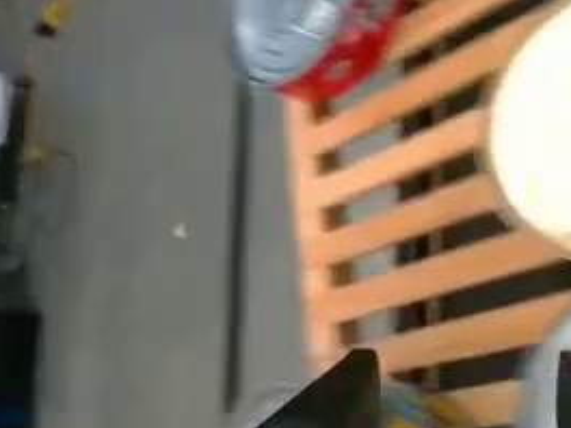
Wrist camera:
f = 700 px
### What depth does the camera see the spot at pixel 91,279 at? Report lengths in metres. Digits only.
2.469

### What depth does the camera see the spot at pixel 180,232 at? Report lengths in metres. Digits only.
2.127

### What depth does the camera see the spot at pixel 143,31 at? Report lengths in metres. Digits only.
2.435

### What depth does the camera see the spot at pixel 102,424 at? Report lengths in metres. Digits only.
2.295

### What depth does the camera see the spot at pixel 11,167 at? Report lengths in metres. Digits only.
2.897

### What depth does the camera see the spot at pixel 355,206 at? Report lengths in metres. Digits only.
0.316

